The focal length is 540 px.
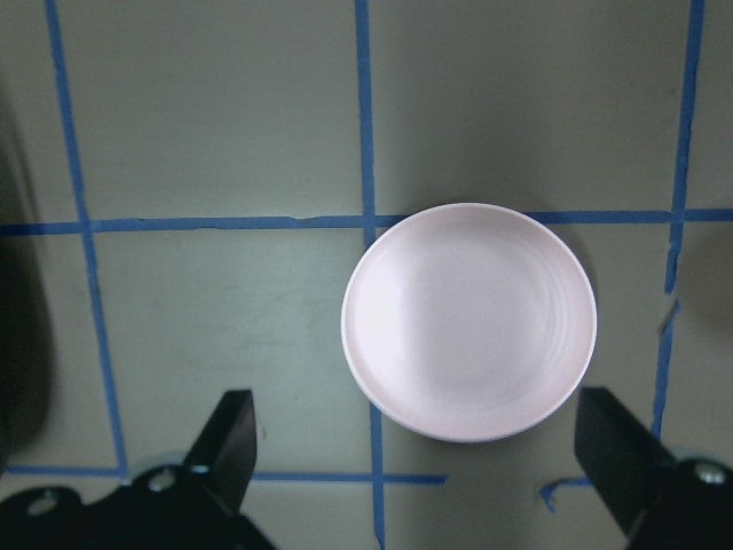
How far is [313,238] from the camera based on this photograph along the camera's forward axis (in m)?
0.439

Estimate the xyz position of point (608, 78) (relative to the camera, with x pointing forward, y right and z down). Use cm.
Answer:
(39.7, 17.3, -14.5)

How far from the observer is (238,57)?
0.412 m

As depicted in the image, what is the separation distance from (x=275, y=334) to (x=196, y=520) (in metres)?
0.381

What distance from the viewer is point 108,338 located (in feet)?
1.545

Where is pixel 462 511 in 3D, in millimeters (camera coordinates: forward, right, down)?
(483, 78, 215)

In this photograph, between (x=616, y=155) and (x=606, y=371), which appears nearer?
(x=616, y=155)

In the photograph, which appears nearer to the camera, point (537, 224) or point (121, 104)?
point (537, 224)

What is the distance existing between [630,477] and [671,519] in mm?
35

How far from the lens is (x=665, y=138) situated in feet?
1.323

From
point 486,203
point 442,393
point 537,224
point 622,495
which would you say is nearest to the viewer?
point 622,495

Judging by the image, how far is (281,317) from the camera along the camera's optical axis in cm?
45.6

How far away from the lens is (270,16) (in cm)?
40.4

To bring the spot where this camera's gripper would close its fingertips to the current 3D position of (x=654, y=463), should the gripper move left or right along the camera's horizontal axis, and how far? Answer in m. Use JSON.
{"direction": "right", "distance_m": 0.045}

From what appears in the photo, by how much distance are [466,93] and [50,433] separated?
0.477 m

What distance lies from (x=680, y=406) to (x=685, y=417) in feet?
0.037

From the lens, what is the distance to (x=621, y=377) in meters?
0.445

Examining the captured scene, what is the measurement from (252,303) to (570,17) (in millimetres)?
332

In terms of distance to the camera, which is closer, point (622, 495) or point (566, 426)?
point (622, 495)

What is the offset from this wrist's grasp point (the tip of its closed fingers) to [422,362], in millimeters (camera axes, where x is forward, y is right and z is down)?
(291, 27, 37)

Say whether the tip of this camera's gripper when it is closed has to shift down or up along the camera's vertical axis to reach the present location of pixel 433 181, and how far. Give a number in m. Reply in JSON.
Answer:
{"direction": "up", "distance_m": 0.111}

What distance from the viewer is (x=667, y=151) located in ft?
1.330

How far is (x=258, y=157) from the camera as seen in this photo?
16.86 inches

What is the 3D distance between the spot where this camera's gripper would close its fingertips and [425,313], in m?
0.283

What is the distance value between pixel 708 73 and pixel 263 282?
376 mm

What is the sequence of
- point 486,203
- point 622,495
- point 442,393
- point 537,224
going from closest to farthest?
point 622,495 → point 537,224 → point 486,203 → point 442,393

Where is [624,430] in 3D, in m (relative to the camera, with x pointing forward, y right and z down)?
(0.118, 0.055, 0.035)
